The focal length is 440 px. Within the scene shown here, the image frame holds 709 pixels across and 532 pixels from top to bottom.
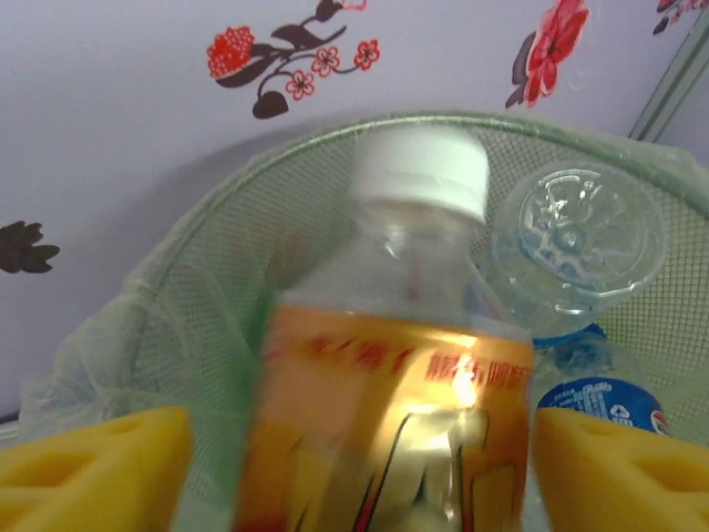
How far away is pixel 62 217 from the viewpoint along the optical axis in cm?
26.2

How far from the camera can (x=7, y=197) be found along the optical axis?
9.33 inches

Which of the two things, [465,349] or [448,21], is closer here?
[465,349]

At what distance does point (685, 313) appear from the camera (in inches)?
8.18

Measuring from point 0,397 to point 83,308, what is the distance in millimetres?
100

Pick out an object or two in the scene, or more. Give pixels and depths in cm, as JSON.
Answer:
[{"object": "orange-labelled bottle", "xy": [388, 345], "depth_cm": 7.8}, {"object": "bin", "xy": [201, 233], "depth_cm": 18.8}]

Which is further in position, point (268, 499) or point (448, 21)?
point (448, 21)

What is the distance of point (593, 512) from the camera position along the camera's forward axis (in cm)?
7.1

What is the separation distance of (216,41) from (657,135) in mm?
653

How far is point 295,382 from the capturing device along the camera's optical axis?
82 millimetres

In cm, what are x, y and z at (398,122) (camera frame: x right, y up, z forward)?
(2.4, 7.7, 23.4)

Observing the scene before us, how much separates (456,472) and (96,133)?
255mm

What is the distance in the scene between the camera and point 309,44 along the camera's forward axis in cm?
27.4

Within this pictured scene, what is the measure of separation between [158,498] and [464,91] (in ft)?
1.261

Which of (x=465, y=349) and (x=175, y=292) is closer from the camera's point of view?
(x=465, y=349)

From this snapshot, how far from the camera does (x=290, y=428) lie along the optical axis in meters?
0.079

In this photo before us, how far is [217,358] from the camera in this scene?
207 millimetres

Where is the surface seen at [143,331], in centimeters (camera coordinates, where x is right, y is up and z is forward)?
(-7.5, -2.4, 15.5)
